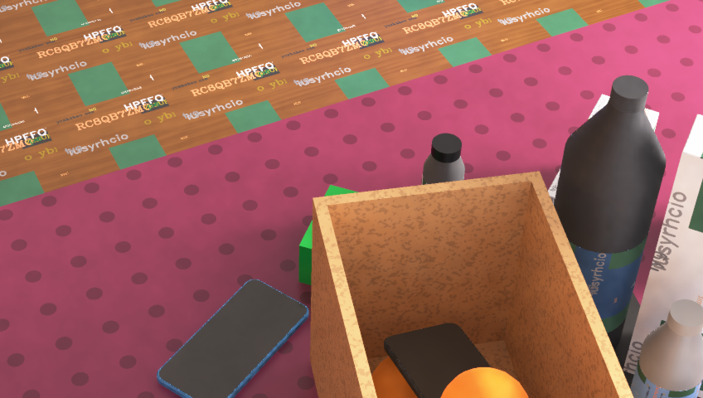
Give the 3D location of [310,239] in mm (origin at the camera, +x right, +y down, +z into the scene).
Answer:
(-40, 40, 1387)

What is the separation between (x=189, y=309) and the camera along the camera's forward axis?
1.389m

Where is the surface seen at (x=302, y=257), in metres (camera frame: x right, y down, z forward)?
(-0.049, 0.058, 1.391)

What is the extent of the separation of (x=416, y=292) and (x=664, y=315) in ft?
0.740

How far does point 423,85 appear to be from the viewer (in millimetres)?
1638

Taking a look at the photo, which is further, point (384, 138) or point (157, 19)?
point (157, 19)

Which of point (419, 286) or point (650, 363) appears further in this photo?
point (419, 286)

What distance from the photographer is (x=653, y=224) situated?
1.492 meters

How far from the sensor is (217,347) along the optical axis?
134.6 centimetres

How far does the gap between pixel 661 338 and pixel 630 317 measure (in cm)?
20.6

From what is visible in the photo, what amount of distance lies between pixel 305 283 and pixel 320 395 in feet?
0.499

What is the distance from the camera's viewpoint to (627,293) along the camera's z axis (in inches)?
51.37

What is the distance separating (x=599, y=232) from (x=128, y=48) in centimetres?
162.6

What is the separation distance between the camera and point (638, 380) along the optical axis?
48.44 inches

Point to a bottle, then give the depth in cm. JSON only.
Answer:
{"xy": [611, 197], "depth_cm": 119.8}

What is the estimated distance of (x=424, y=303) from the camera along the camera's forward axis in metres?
1.305

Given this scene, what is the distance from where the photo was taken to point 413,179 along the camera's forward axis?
1.528m
